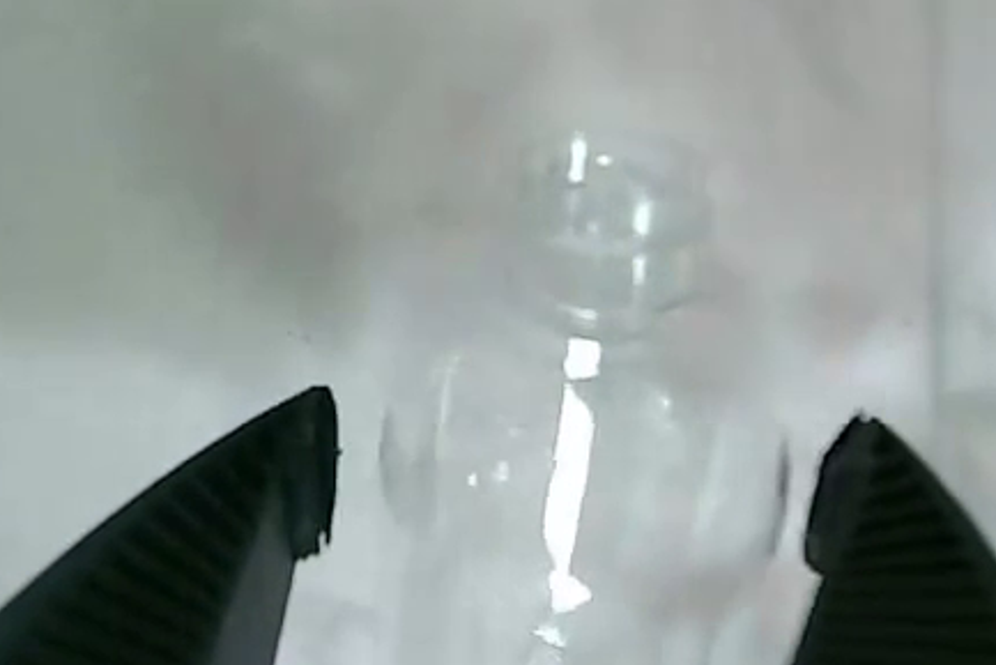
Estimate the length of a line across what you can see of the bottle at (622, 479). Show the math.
Actual size: about 5.3 cm
Edge pixels: (385, 479), (785, 479)
Apparent size = 785 - 385 = 400 px
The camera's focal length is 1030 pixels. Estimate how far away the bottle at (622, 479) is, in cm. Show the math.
Depth = focal length * actual size / apparent size = 1030 * 5.3 / 400 = 13.6 cm
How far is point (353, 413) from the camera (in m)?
0.14
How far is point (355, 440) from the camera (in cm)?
13.7
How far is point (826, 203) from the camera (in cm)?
12.0
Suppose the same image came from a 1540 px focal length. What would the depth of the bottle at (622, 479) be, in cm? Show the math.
Depth = focal length * actual size / apparent size = 1540 * 5.3 / 400 = 20.4 cm
